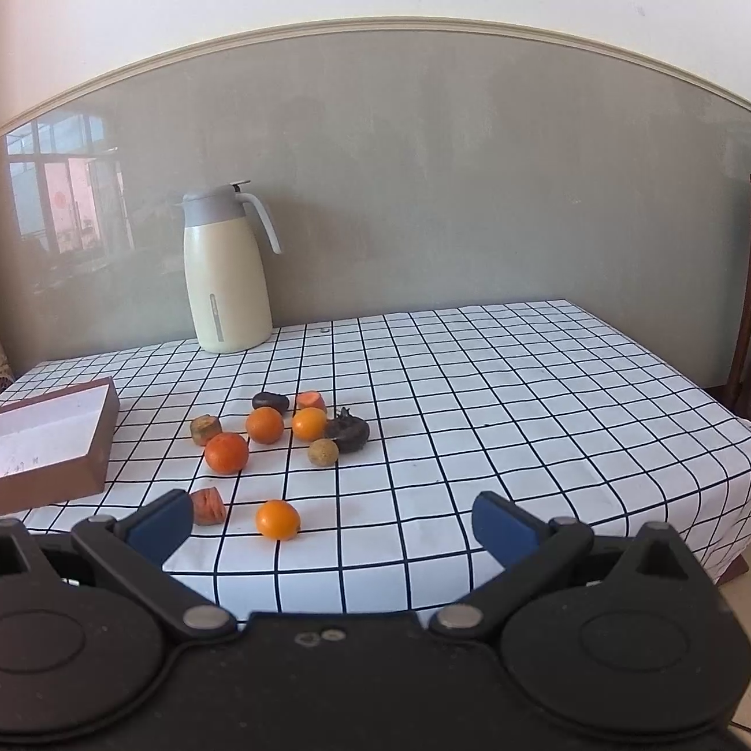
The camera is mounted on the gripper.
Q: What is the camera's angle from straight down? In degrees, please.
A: 64
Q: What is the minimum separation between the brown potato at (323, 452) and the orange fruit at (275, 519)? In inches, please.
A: 3.0
